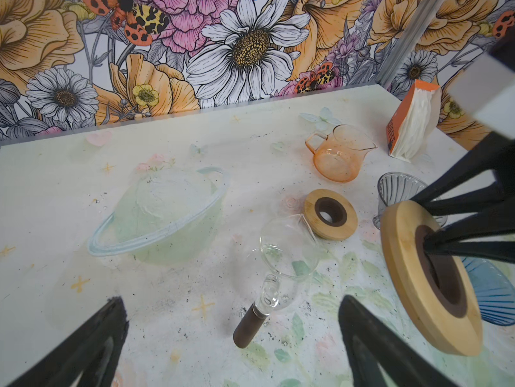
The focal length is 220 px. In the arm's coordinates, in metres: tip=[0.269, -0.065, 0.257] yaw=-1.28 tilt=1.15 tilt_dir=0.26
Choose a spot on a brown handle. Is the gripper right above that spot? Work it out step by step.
Brown handle: pixel (252, 320)
Spot straight below the gripper: (218, 354)
Error right in the picture ≈ 0.035 m
Error up in the picture ≈ 0.024 m
Picture right, in the arm's axes = (cos(yaw), sin(yaw)) = (cos(-1.28), sin(-1.28)) = (0.287, -0.958)
Picture up, in the arm's axes = (-sin(yaw), cos(yaw)) = (0.958, 0.287)
Move = error right × picture right + error up × picture up = 0.035 × (0.287, -0.958) + 0.024 × (0.958, 0.287) = (0.033, -0.027) m
Target = tip + move = (0.269, -0.065) + (0.033, -0.027) = (0.302, -0.092) m
Distance to move = √(0.033² + (-0.027)²) = 0.043 m
Lined up (within 0.02 m)? 0.043 ≥ 0.02, so no
